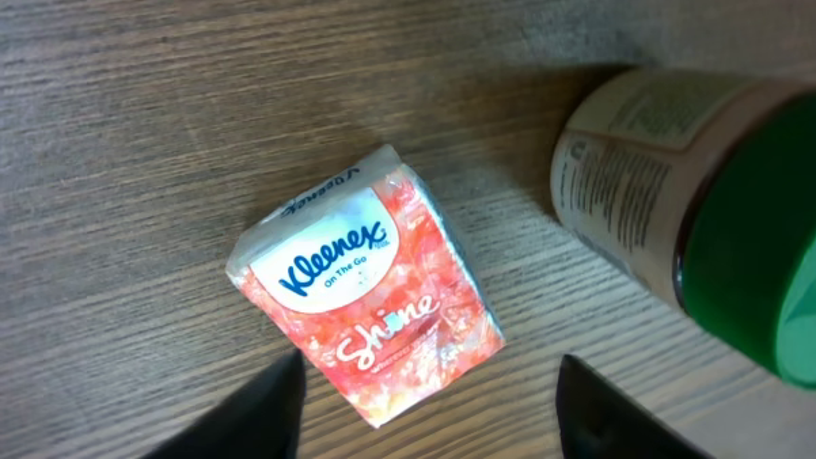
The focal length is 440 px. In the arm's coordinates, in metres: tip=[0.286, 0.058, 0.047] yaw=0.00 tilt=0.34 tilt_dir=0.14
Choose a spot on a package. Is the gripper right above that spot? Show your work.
Package: at (348, 266)
Where the gripper would land: (391, 295)
Gap right in the picture ~ -0.011 m
Gap up in the picture ~ 0.011 m
Picture right, in the arm's axes = (cos(yaw), sin(yaw)) = (cos(0.00), sin(0.00)) = (1.000, 0.000)
Picture up, in the arm's axes = (-sin(yaw), cos(yaw)) = (0.000, 1.000)
Move = gap right * picture right + gap up * picture up = -0.011 * (1.000, 0.000) + 0.011 * (0.000, 1.000) = (-0.011, 0.011) m
Target = tip + move = (0.286, 0.058) + (-0.011, 0.011) = (0.275, 0.069) m
Distance to move = sqrt((-0.011)**2 + 0.011**2) = 0.016 m
Lined up (within 0.02 m)? 0.016 < 0.02, so yes
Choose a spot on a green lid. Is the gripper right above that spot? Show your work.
Green lid: at (777, 250)
Where the gripper would land: (391, 295)
Gap right in the picture ~ 0.065 m
Gap up in the picture ~ 0.030 m
Picture right, in the arm's axes = (cos(yaw), sin(yaw)) = (cos(0.00), sin(0.00)) = (1.000, 0.000)
Picture up, in the arm's axes = (-sin(yaw), cos(yaw)) = (0.000, 1.000)
Move = gap right * picture right + gap up * picture up = 0.065 * (1.000, 0.000) + 0.030 * (0.000, 1.000) = (0.065, 0.030) m
Target = tip + move = (0.286, 0.058) + (0.065, 0.030) = (0.351, 0.088) m
Distance to move = sqrt(0.065**2 + 0.030**2) = 0.072 m
Lined up (within 0.02 m)? 0.072 >= 0.02, so no
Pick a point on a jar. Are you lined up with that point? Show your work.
Jar: at (710, 178)
Where the gripper would land: (391, 295)
Gap right in the picture ~ 0.065 m
Gap up in the picture ~ 0.039 m
Picture right, in the arm's axes = (cos(yaw), sin(yaw)) = (cos(0.00), sin(0.00)) = (1.000, 0.000)
Picture up, in the arm's axes = (-sin(yaw), cos(yaw)) = (0.000, 1.000)
Move = gap right * picture right + gap up * picture up = 0.065 * (1.000, 0.000) + 0.039 * (0.000, 1.000) = (0.065, 0.039) m
Target = tip + move = (0.286, 0.058) + (0.065, 0.039) = (0.351, 0.097) m
Distance to move = sqrt(0.065**2 + 0.039**2) = 0.076 m
Lined up (within 0.02 m)? 0.076 >= 0.02, so no
